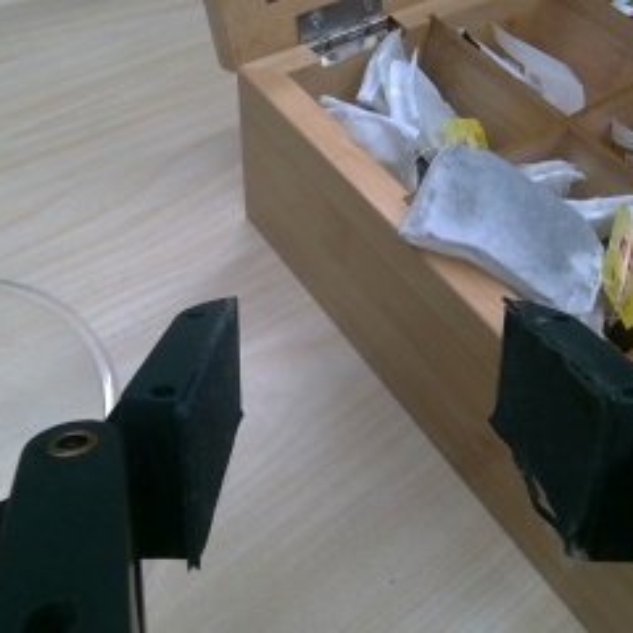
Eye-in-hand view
What's the distance from my viewpoint to the white tea bag at (489, 217)?
(A) 7.6 centimeters (B) 14.9 centimeters (C) 3.9 centimeters
B
